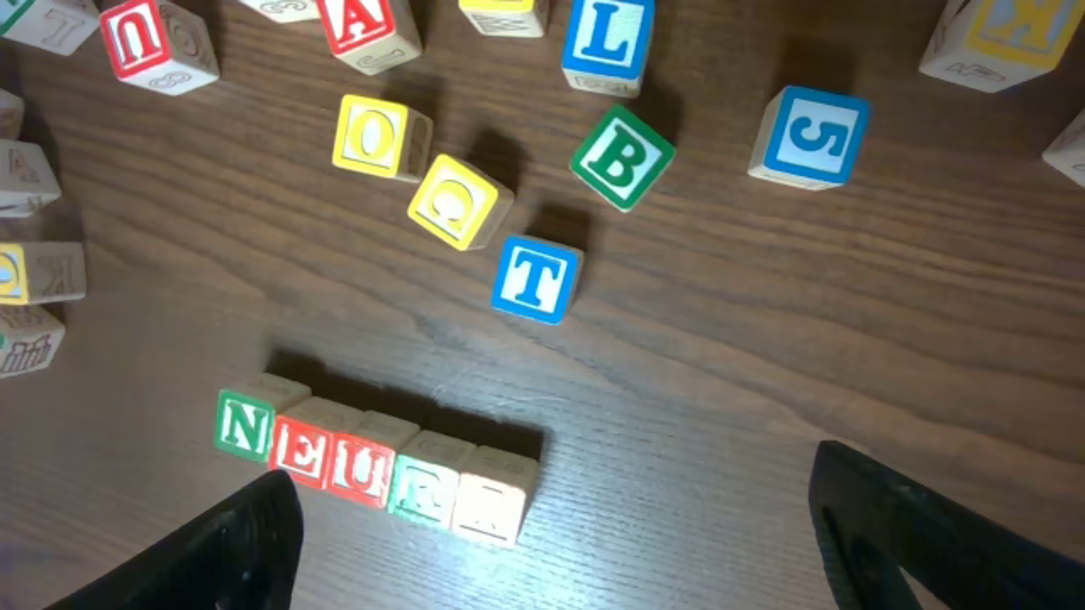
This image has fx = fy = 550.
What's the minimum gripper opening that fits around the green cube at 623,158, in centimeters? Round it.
3 cm
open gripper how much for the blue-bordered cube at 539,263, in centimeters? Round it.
3 cm
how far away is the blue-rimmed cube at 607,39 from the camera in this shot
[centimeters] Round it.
20 cm
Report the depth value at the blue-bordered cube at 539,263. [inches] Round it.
9 in
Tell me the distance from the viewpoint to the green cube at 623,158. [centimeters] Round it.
21 cm
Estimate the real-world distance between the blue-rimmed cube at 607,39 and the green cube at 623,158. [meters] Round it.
0.04 m
